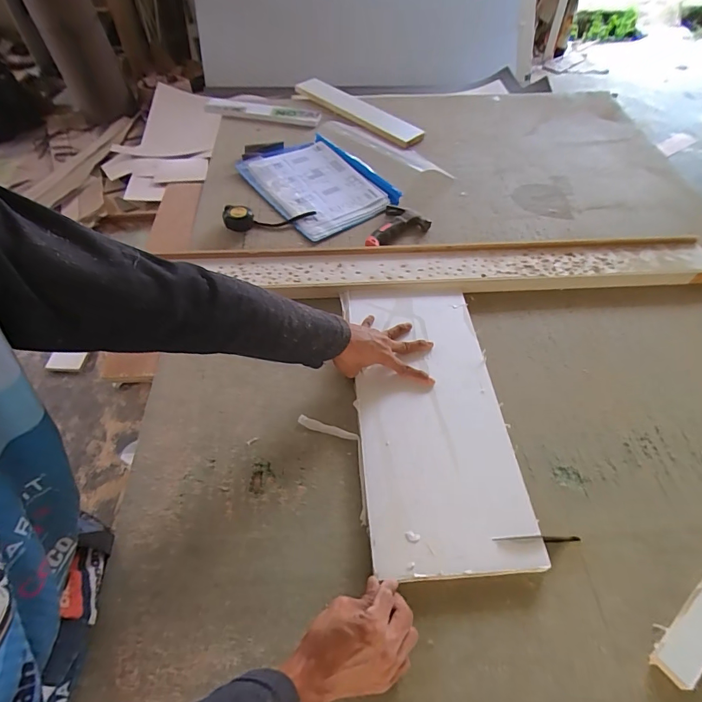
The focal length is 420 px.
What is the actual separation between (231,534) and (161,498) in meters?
0.111

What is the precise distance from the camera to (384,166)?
1.022 metres

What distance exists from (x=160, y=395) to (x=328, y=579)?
1.231ft

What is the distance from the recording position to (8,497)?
0.341 metres

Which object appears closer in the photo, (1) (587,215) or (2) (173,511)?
(2) (173,511)

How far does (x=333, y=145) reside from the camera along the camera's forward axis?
41.58 inches

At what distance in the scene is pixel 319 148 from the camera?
1.079m

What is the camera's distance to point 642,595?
0.498m

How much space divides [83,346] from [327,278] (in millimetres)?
490

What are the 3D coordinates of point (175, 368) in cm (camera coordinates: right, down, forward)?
(-28.6, 2.8, 67.8)

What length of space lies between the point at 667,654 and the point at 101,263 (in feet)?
2.272

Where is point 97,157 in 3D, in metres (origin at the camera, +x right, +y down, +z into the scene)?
(-1.407, -1.071, 2.307)

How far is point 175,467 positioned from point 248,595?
0.201 m

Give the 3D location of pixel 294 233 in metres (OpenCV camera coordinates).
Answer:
(-0.123, -0.257, 0.907)

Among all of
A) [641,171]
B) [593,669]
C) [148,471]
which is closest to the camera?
[593,669]

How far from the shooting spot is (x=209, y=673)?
0.453m

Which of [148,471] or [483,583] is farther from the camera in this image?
[148,471]

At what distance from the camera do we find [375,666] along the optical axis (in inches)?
15.85

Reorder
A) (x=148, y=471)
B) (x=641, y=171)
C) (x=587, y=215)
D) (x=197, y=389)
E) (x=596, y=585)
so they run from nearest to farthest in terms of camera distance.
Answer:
(x=596, y=585) < (x=148, y=471) < (x=197, y=389) < (x=587, y=215) < (x=641, y=171)

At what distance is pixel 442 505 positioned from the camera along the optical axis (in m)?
0.546

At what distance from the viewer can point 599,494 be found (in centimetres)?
57.5

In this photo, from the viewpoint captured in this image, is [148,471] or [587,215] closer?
[148,471]

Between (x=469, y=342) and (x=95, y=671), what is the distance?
651 millimetres
